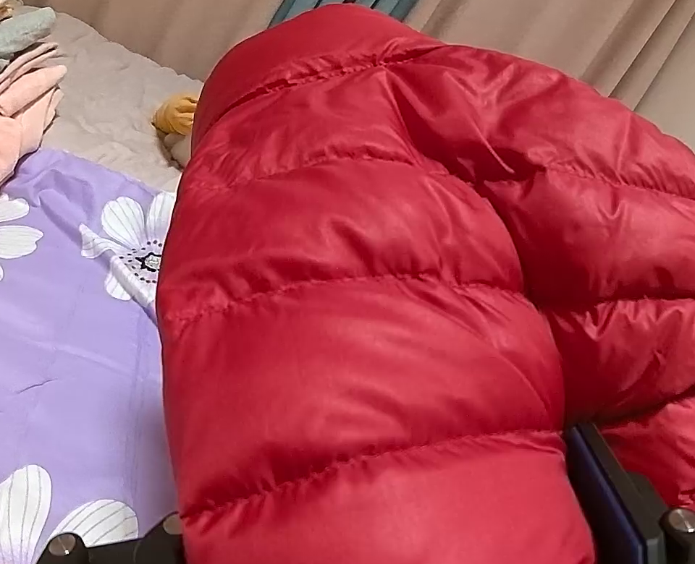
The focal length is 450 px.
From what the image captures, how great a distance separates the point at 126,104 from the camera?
785 mm

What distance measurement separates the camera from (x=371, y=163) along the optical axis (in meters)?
0.091

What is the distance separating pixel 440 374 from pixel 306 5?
1318 mm

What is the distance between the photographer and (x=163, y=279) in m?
0.090

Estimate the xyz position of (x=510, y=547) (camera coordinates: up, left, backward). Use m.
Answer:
(-0.041, -0.024, -0.057)

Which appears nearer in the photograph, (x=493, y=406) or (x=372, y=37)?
(x=493, y=406)

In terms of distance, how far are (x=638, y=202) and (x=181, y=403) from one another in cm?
10.8

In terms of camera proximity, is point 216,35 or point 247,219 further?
point 216,35

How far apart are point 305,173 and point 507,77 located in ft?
0.197

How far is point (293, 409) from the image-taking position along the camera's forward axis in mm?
66

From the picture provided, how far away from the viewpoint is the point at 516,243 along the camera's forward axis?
9.0cm

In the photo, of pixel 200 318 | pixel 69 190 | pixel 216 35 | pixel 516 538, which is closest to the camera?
pixel 516 538

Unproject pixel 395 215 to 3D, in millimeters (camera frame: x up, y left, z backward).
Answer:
(13, -9, -83)

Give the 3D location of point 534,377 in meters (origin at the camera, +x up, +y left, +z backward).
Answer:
(-0.018, -0.035, -0.078)

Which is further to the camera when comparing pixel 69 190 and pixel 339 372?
pixel 69 190

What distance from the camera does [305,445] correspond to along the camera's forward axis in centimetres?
6.4

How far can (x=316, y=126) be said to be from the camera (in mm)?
99

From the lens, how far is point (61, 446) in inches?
11.18

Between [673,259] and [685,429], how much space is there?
4.4 cm

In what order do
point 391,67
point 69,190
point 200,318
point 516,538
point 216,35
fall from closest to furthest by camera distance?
point 516,538, point 200,318, point 391,67, point 69,190, point 216,35

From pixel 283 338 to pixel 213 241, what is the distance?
0.028 metres

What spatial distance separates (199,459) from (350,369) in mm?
30

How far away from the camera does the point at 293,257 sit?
79 millimetres
